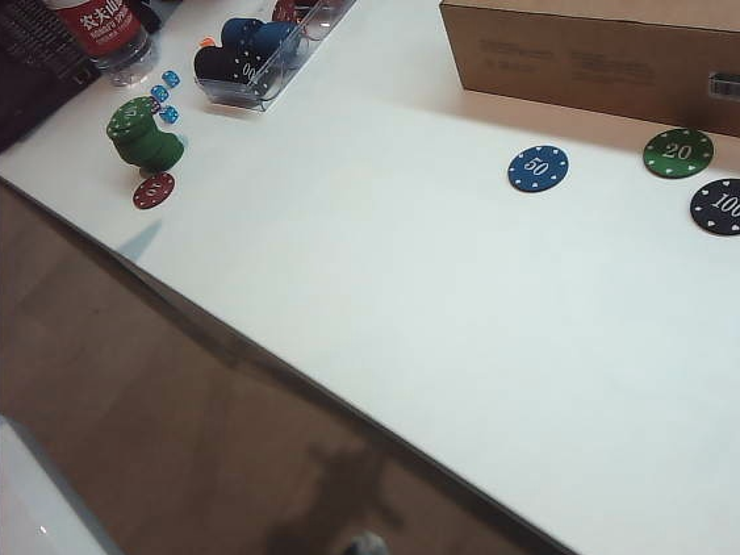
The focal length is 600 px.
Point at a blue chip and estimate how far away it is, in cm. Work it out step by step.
Position in the image: (538, 168)
Opposite edges: (508, 168), (568, 168)
Size in the image = 568 − 508 = 60 px
True size ≈ 3.9 cm
Depth = focal length × true size / size in the image = 600 × 3.9 / 60 = 39.0 cm
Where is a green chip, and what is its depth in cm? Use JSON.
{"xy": [678, 153], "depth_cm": 35.6}
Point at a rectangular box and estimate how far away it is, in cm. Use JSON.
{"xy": [652, 59], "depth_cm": 34.4}
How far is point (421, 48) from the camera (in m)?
0.501
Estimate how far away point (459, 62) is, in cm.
43.5
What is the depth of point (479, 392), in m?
0.316
